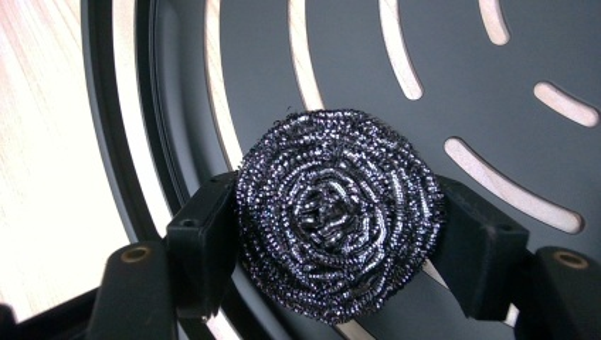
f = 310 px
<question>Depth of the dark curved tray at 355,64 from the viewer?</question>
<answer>134 millimeters</answer>
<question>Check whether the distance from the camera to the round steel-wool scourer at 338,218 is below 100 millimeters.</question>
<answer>yes</answer>
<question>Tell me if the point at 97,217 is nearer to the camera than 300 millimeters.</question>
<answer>yes</answer>
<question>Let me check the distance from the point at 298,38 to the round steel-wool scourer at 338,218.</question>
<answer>102 millimeters</answer>
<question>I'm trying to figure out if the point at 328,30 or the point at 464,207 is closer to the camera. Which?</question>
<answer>the point at 464,207</answer>
